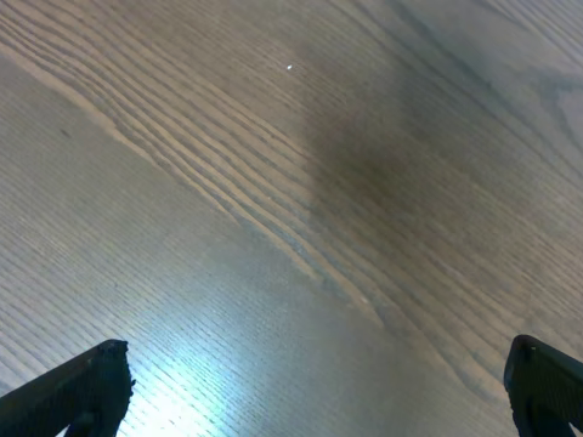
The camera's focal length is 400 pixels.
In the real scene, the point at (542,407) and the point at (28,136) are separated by 36.2 cm, point to point.
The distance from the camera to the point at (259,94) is 32.3 cm.
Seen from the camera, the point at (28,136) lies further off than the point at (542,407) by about 23.2 cm.
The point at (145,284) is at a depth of 30.1 cm.
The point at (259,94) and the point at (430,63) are 14.9 cm apart.
